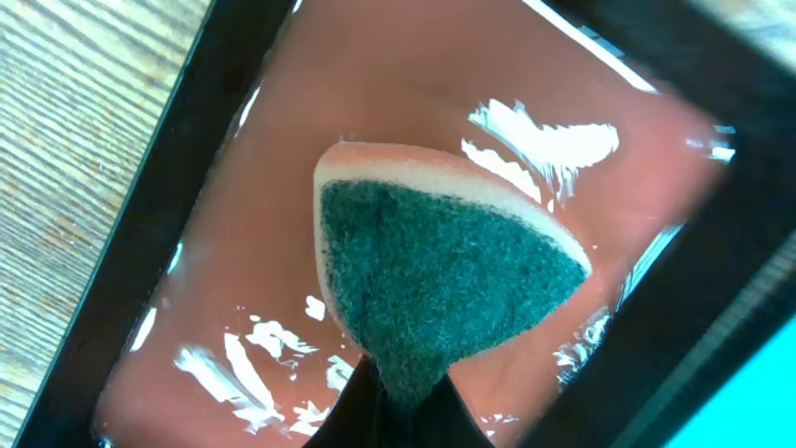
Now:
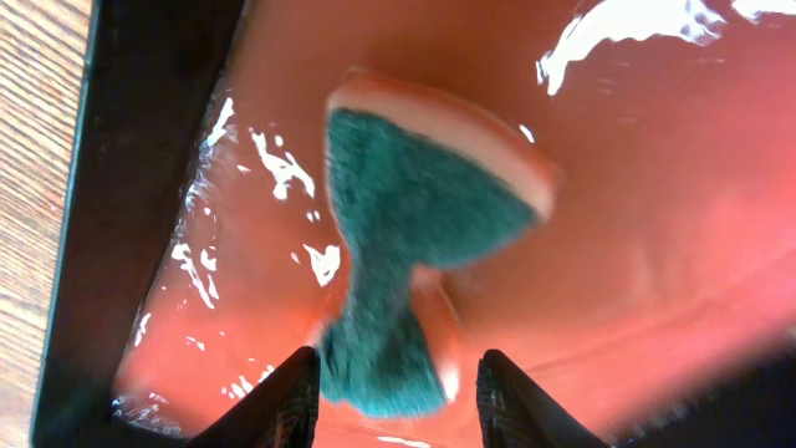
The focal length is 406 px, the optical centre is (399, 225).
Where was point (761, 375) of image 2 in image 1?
[647, 293]
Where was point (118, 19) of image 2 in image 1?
[208, 40]
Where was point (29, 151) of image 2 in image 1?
[53, 181]
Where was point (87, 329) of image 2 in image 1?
[98, 325]
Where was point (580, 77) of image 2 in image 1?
[484, 91]
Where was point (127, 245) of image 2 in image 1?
[152, 237]
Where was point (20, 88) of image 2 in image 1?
[63, 127]
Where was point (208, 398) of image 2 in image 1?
[189, 432]
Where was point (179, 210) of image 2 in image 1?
[192, 216]
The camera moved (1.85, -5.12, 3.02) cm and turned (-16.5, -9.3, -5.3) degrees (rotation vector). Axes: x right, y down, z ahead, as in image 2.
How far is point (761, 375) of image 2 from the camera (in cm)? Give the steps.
Same point in image 1: (647, 293)
Lens distortion: small
With the camera's turn undone = (647, 293) rotated by (16.5, 9.3, 5.3) degrees = (740, 205)
Parallax in y = 205 - 375 = -170 px
Pixels from centre = 205 - 225 = -20 px
Depth = (focal length * move down - pixels from centre * move ahead) / parallax = (406 * (-5.12) - (-20) * 3.02) / (-170) = (-2078.72 - (-60.4)) / (-170) = -2018.32 / (-170) = 11.9 cm
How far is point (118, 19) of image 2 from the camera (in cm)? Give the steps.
Same point in image 1: (208, 40)
Lens distortion: small
With the camera's turn undone = (208, 40) rotated by (16.5, 9.3, 5.3) degrees = (280, -126)
Parallax in x = 280 - 118 = 162 px
Pixels from centre = 280 - 399 = -119 px
Depth = (focal length * move right - pixels from centre * move ahead) / parallax = (406 * 1.85 - (-119) * 3.02) / 162 = (751.1 - (-359.38)) / 162 = 1110.48 / 162 = 6.9 cm
